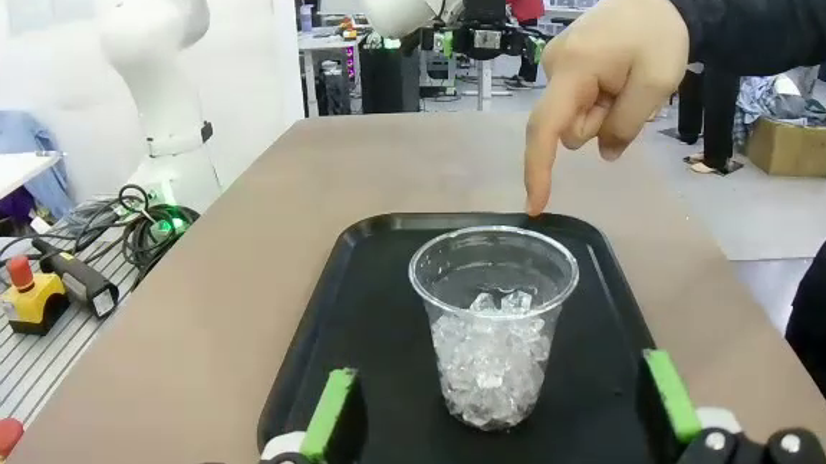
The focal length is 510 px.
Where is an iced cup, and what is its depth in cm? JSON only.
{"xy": [493, 285], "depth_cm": 31.3}
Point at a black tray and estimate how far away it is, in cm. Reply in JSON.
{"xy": [576, 453], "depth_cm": 28.1}
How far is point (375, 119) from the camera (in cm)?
91.5
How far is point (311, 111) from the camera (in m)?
2.83
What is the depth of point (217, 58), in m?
1.67
